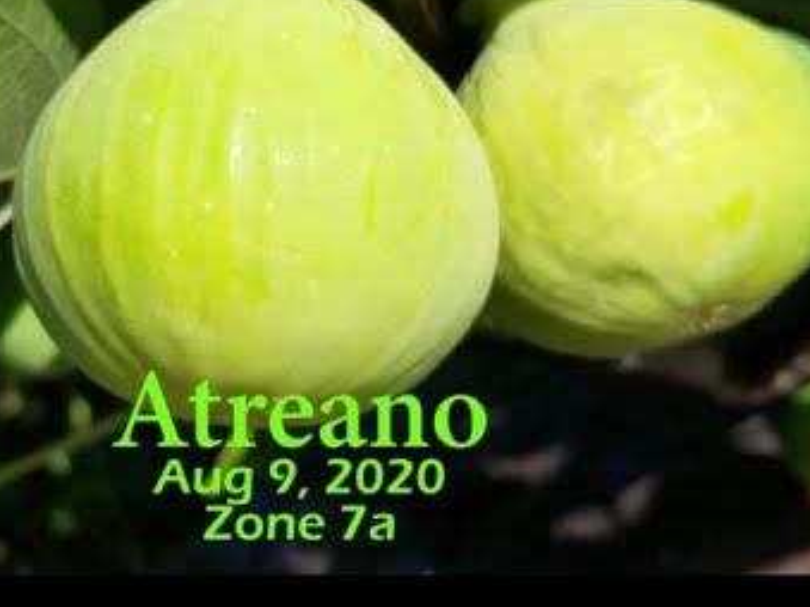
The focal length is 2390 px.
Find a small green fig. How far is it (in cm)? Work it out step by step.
Pixel: (259, 192)
Edge pixels: (15, 197), (493, 182)
Apparent span = sqrt((493 - 15)^2 + (197 - 182)^2) = 478 px
Real span ≈ 5.0 cm
Distance from the camera = focal length * real span / apparent span = 2390 * 5.0 / 478 = 25.0 cm
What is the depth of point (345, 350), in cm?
25.0
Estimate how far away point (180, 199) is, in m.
0.244
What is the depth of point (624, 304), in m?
0.275
